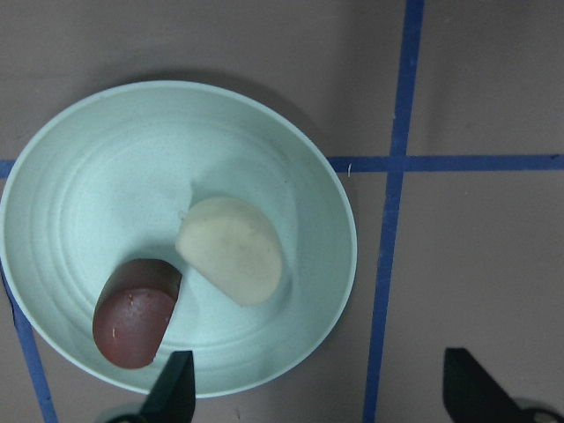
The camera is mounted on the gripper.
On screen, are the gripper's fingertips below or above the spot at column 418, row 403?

above

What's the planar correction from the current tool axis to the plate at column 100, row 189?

left by 11.8 centimeters; up by 6.3 centimeters

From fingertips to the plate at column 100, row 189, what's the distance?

~15.6 centimeters

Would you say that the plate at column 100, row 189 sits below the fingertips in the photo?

no

